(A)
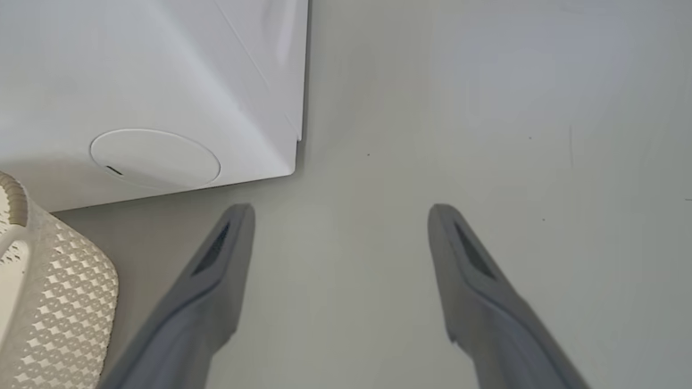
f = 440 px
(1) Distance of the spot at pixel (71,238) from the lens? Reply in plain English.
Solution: I'd estimate 351 mm.
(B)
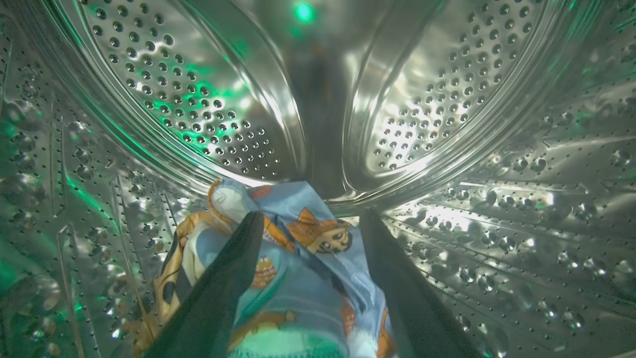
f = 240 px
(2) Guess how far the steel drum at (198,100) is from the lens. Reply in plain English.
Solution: Maybe 284 mm.
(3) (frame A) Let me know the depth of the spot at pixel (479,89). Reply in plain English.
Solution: 389 mm, roughly.
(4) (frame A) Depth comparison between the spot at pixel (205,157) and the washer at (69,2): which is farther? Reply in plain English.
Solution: The spot at pixel (205,157) is further.
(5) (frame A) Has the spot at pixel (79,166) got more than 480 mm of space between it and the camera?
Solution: No.
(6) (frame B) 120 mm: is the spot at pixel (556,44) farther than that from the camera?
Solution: Yes.
